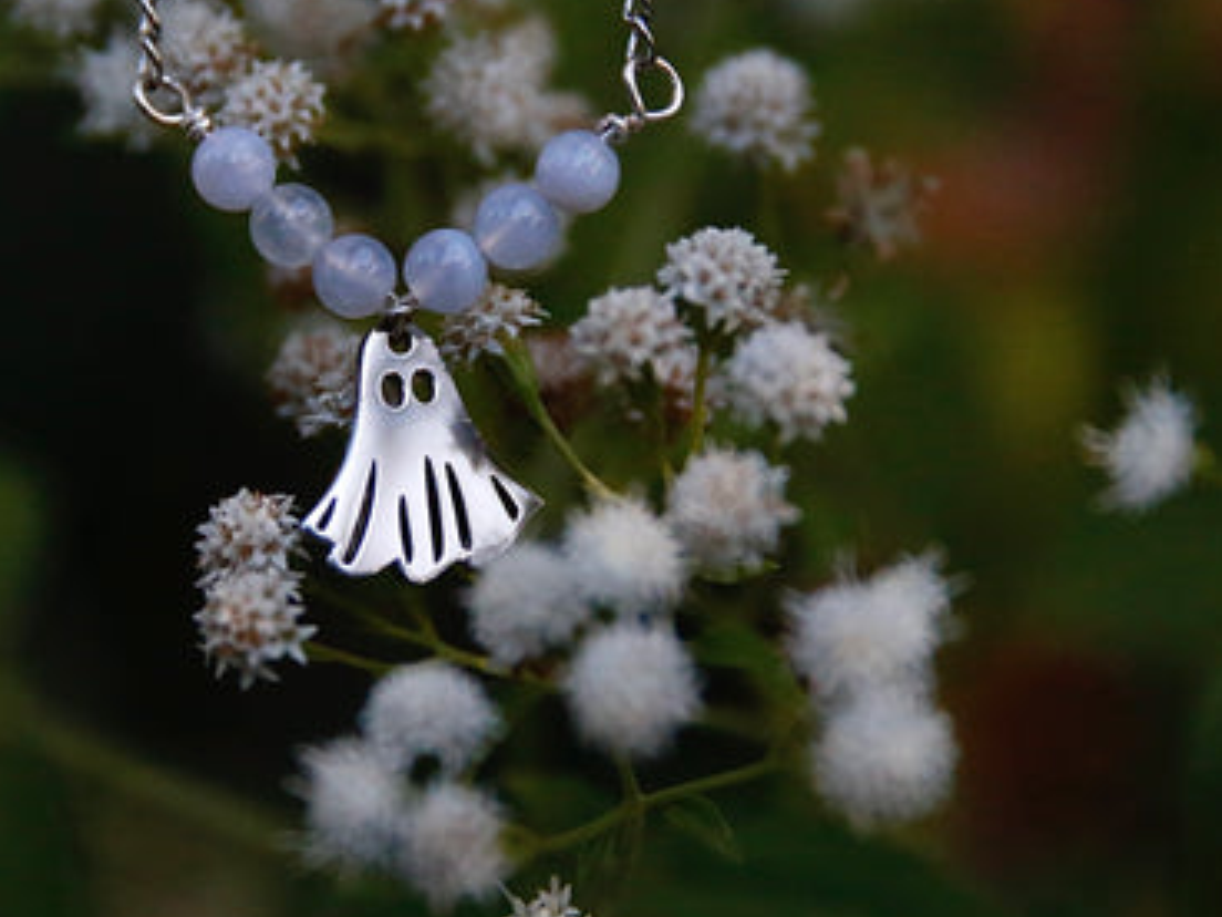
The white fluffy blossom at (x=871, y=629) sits 0.140 metres from the camera.
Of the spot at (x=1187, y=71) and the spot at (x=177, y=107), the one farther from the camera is the spot at (x=1187, y=71).
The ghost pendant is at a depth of 0.148 metres.
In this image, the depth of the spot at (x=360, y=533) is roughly 0.146 metres.
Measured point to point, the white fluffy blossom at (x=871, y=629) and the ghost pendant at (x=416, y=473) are 0.024 metres apart.
